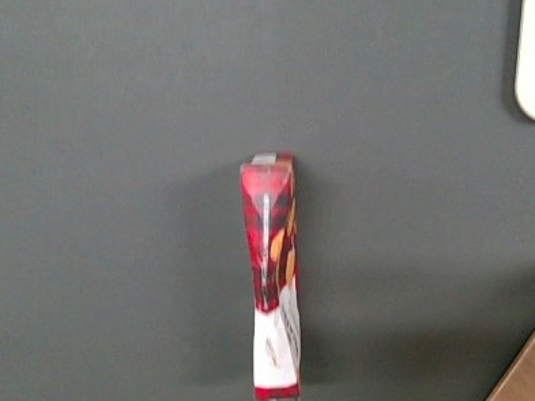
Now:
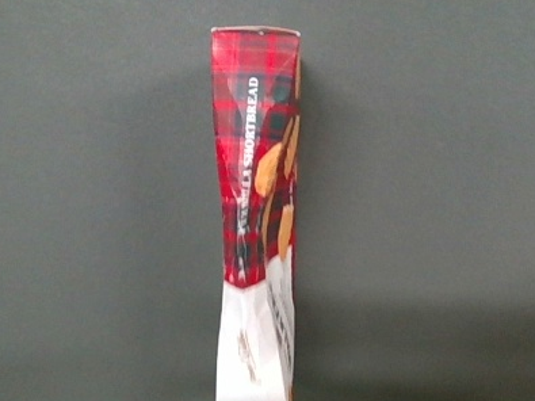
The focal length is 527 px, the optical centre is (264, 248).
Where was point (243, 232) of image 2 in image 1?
[265, 282]
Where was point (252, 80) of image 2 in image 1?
[265, 197]
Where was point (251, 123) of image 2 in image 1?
[266, 222]
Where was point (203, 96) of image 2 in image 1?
[232, 182]
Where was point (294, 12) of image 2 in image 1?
[288, 126]
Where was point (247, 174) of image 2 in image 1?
[265, 251]
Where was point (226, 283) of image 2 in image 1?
[257, 310]
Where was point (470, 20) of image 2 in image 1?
[403, 124]
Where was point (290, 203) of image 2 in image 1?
[292, 248]
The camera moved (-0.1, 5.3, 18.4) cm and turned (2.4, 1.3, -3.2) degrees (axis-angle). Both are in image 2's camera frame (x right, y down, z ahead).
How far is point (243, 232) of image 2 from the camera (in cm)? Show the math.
Same point in image 1: (265, 282)
Lens distortion: small
With the camera's turn undone = (265, 282) rotated by (-2.4, -1.3, 3.2) degrees = (251, 304)
Disparity in y = 304 − 232 = 72 px
Pixels from centre = 304 − 248 = 56 px
Depth = (focal length × move down − pixels from centre × move ahead) / disparity = (527 × 5.3 − 56 × 18.4) / 72 = (2793.1 − 1030.4) / 72 = 1762.7 / 72 = 24.5 cm
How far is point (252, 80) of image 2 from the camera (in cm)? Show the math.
Same point in image 1: (265, 197)
Lens distortion: small
With the camera's turn undone = (265, 197) rotated by (-2.4, -1.3, 3.2) degrees = (255, 219)
Disparity in y = 219 − 80 = 139 px
Pixels from centre = 219 − 248 = -29 px
Depth = (focal length × move down − pixels from centre × move ahead) / disparity = (527 × 5.3 − (-29) × 18.4) / 139 = (2793.1 − (-533.6)) / 139 = 3326.7 / 139 = 23.9 cm
